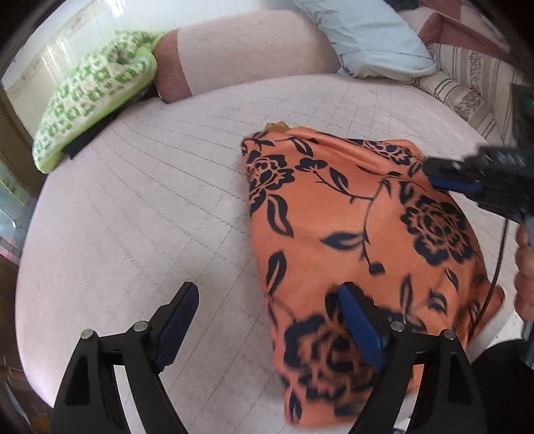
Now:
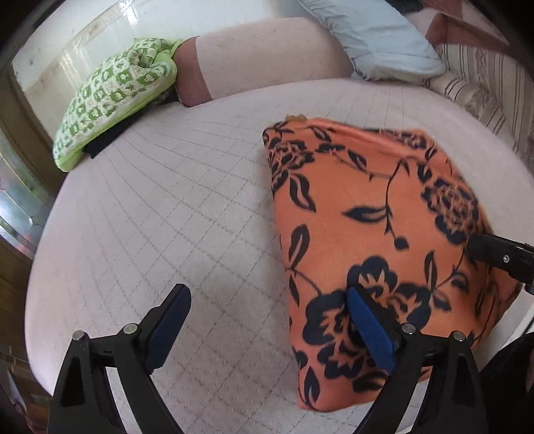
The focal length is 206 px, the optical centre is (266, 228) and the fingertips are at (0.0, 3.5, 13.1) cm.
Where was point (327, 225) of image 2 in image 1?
[304, 252]
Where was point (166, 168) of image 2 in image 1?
[143, 174]
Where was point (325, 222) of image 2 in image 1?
[302, 248]
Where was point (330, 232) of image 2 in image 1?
[307, 259]
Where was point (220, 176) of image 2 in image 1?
[197, 186]
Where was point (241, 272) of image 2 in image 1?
[221, 291]
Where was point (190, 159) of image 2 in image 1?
[167, 165]
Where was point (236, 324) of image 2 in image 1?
[218, 343]
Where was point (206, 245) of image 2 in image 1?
[185, 261]
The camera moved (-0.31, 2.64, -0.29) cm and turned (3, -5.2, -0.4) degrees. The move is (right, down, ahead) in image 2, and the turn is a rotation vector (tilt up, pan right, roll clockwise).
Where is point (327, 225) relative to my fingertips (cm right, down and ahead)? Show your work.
In image 1: (304, 252)
Lens distortion: small
Without the rotation = (304, 252) rotated by (-3, 5.2, 0.4) degrees = (324, 264)
Parallax in y = 264 − 225 = 39 px
Pixels from centre = 264 − 228 = 36 px
Depth = (focal length × move down − pixels from centre × move ahead) / parallax = (206 × 2.64 − 36 × (-0.29)) / 39 = (543.84 − (-10.44)) / 39 = 554.28 / 39 = 14.2 cm
Right of the camera ≈ 4.4 cm
Down from the camera ≈ -0.2 cm
From the fingertips = (right, down, depth) − fingertips = (4.4, -0.2, 14.2) − (0.0, 3.5, 13.1) = (4.4, -3.7, 1.1) cm
Between the fingers? no
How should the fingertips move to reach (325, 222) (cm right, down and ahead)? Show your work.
In image 1: (302, 248)
Lens distortion: small
Without the rotation = (302, 248) rotated by (-3, 5.2, 0.4) degrees = (322, 260)
Parallax in y = 260 − 222 = 38 px
Pixels from centre = 260 − 228 = 32 px
Depth = (focal length × move down − pixels from centre × move ahead) / parallax = (206 × 2.64 − 32 × (-0.29)) / 38 = (543.84 − (-9.28)) / 38 = 553.12 / 38 = 14.6 cm
Right of the camera = (x − centre x) × depth / focal length = (325 − 266) × 14.6 / 206 = 4.2 cm
Down from the camera = (y − centre y) × depth / focal length = (222 − 228) × 14.6 / 206 = -0.4 cm
From the fingertips = (right, down, depth) − fingertips = (4.2, -0.4, 14.6) − (0.0, 3.5, 13.1) = (4.2, -3.9, 1.5) cm
Between the fingers? no
